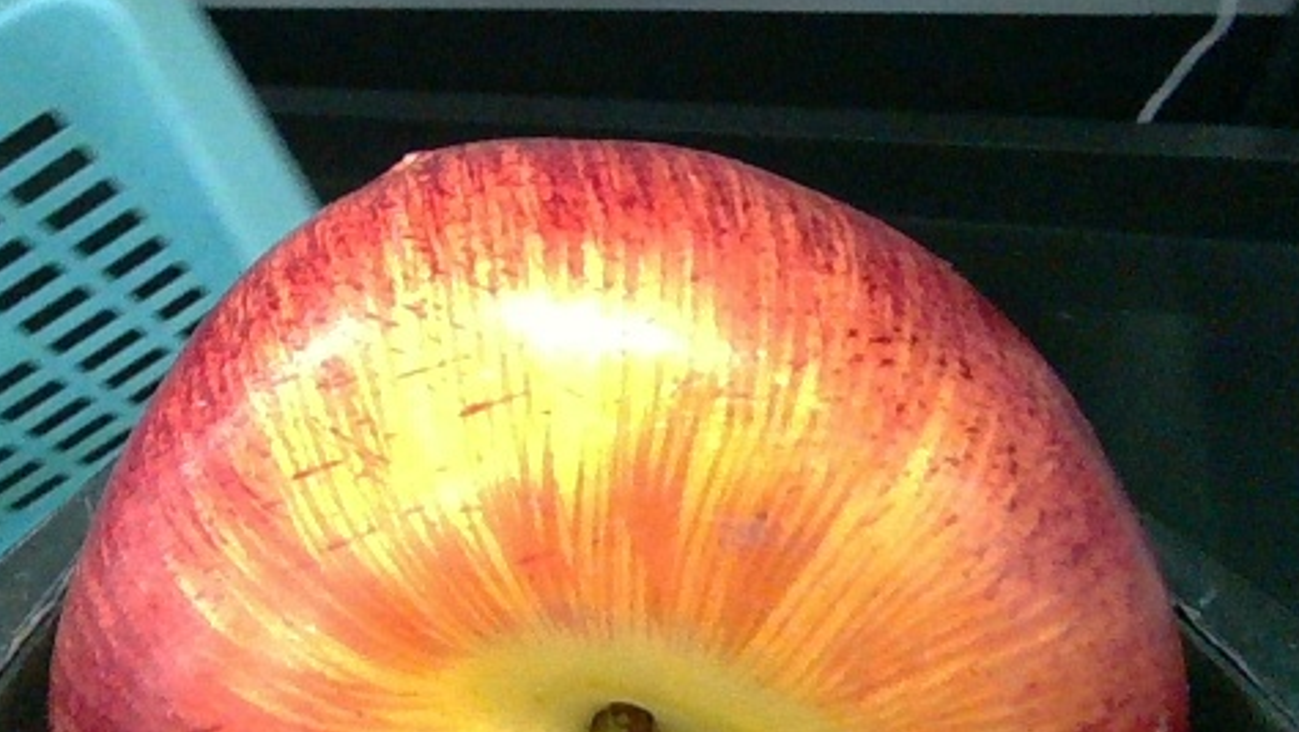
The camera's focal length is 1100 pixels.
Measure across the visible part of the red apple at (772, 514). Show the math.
Real size ≈ 6.4 cm
Edges: (100, 514), (1135, 514)
Size in the image = 1135 - 100 = 1035 px
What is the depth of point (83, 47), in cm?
26.9
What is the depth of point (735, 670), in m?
0.060
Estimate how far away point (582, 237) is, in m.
0.062
